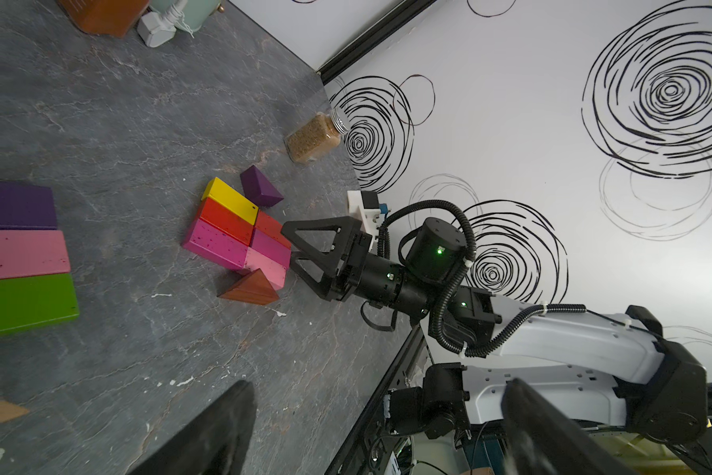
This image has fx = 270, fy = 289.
> Quick one: is the pink brick near (207, 241) leftward of the tool tip? Write 1 for yes and 0 for no.
1
> From the wrist camera view, is the yellow wooden brick near (220, 190) on the gripper's left side? Write 1 for yes and 0 for no.
1
> The pink brick near (207, 241) — how far ahead of the fingertips along the approach axis?
18.1 cm
